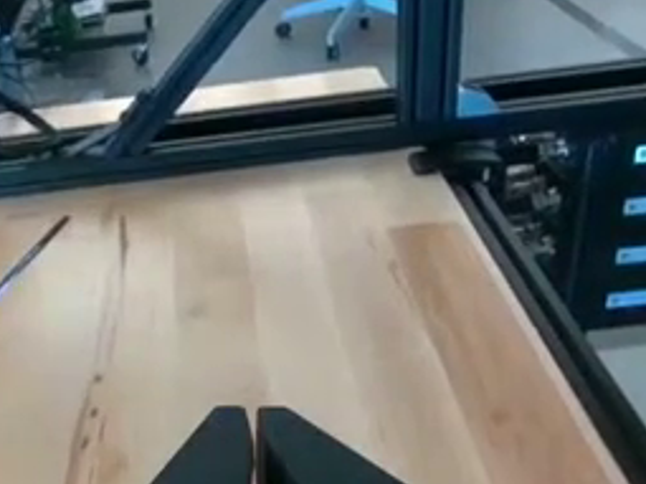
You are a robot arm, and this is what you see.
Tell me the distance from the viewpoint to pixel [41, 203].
Approximately 59.6 cm
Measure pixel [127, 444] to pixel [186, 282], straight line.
Approximately 14.2 cm
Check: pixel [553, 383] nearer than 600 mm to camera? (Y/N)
Y
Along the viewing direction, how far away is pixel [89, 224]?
Approximately 56.9 cm
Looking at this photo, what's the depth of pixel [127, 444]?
Approximately 37.6 cm
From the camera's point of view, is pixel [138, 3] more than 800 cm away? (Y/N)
N
